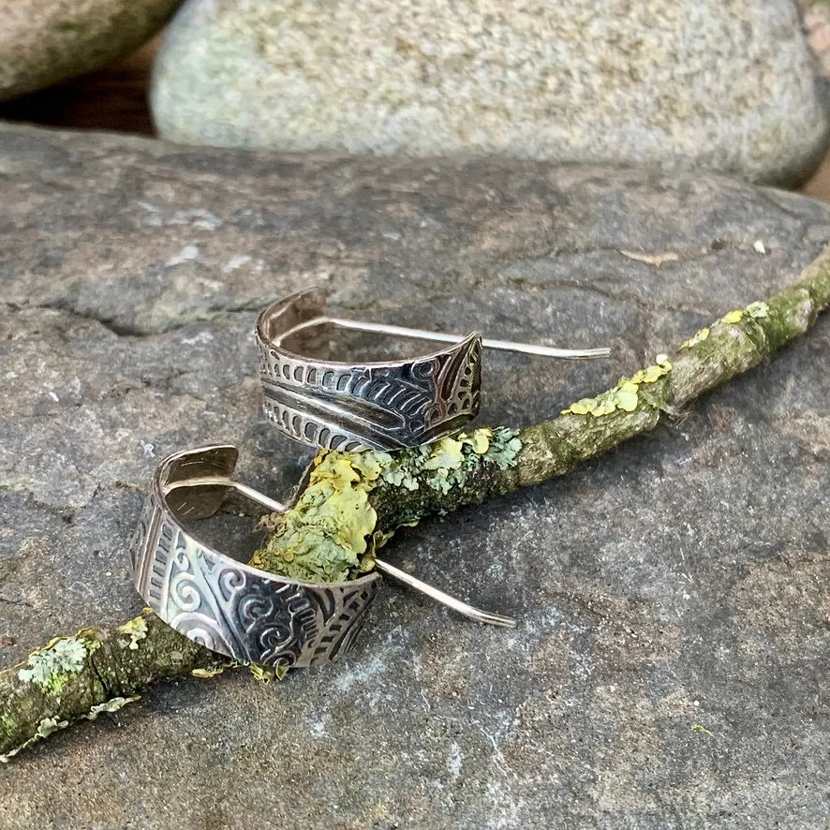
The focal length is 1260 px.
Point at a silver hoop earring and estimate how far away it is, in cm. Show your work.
Location: (240, 587)
Opposite edges: (139, 520), (512, 624)
Span in the image = sqrt((512 - 139)^2 + (624 - 520)^2) = 387 px
Actual span ≈ 3.0 cm
Distance from the camera = focal length * actual span / span in the image = 1260 * 3.0 / 387 = 9.8 cm
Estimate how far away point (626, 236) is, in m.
0.13
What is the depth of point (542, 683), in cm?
10.2
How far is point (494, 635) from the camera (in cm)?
10.4
